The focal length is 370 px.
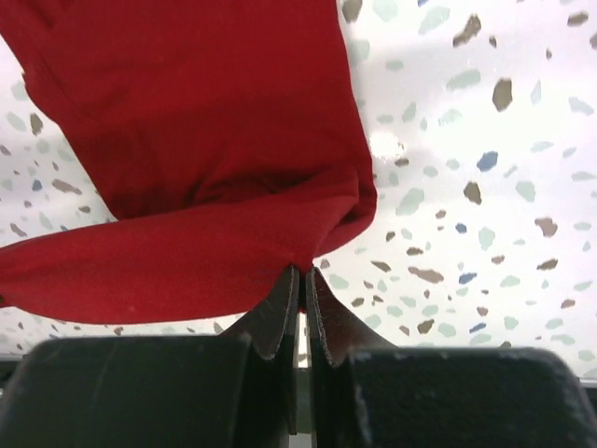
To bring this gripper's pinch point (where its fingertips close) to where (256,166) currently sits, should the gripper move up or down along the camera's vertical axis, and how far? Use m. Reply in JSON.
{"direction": "up", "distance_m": 0.067}

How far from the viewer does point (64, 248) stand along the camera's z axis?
0.184 metres

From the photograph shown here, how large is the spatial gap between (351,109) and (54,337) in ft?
1.563

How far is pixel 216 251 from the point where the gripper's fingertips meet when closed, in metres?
0.038

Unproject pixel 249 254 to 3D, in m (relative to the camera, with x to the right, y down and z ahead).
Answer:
(-0.023, 0.010, 0.149)

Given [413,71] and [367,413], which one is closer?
[367,413]

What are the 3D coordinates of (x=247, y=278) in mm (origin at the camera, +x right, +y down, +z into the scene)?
(-24, 20, 154)

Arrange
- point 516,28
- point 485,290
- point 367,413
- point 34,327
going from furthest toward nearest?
1. point 34,327
2. point 485,290
3. point 516,28
4. point 367,413

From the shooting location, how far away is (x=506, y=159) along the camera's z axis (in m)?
0.260

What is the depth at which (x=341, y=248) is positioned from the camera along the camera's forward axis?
1.059ft

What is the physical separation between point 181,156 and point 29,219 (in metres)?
0.208

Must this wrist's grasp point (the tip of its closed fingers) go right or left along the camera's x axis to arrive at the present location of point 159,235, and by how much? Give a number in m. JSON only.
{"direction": "left", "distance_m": 0.065}

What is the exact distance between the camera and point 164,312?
17.8cm

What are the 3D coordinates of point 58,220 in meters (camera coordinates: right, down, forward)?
(-0.253, -0.009, 0.371)

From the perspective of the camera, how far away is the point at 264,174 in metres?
0.288

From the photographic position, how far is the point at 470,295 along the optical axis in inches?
12.64

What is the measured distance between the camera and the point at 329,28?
234 millimetres

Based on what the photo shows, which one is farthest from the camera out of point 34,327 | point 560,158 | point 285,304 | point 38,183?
point 34,327

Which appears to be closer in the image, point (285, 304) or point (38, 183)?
point (285, 304)

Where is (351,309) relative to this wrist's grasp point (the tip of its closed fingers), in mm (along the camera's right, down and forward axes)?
(45, 59, 205)

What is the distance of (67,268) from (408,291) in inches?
10.30

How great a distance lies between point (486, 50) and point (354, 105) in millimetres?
89

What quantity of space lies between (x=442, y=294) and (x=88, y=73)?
344 millimetres

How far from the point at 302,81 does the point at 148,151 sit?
14.3 cm

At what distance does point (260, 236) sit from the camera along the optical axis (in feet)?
0.487

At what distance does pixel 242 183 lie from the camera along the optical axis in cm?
29.5

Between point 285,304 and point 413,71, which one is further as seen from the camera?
point 413,71
